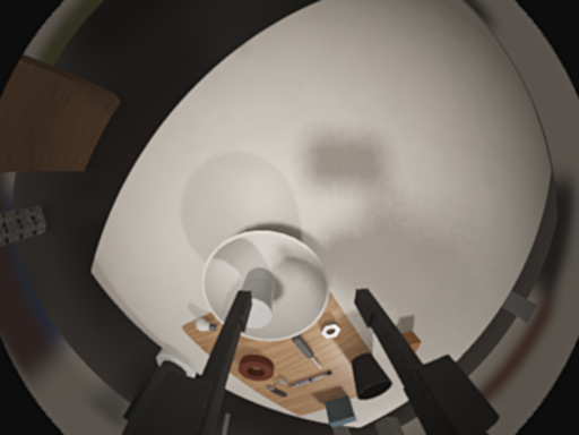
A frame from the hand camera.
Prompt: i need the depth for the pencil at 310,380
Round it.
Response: ~29 centimetres

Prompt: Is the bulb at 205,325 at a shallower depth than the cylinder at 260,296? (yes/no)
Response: no

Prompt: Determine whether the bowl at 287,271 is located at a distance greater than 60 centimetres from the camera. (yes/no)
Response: no

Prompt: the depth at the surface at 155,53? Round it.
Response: ~82 centimetres

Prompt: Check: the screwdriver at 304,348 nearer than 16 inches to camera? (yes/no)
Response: yes

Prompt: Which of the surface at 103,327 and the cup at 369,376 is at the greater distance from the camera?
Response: the surface at 103,327

